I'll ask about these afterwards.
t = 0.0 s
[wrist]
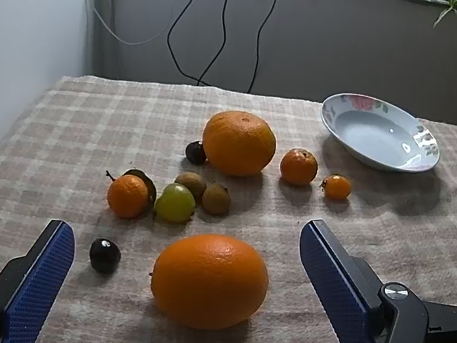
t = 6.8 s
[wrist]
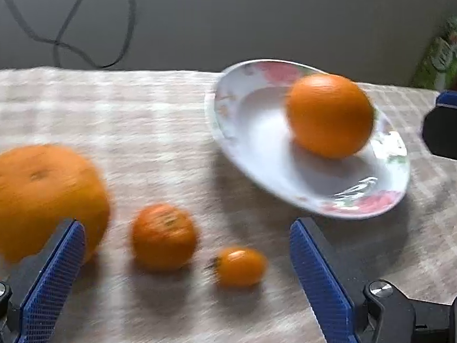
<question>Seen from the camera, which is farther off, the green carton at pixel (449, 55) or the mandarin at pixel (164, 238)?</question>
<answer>the green carton</answer>
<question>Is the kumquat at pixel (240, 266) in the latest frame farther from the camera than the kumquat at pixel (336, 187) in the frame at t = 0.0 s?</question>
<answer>no</answer>
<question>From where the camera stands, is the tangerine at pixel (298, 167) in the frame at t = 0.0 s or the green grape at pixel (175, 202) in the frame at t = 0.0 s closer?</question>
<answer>the green grape</answer>
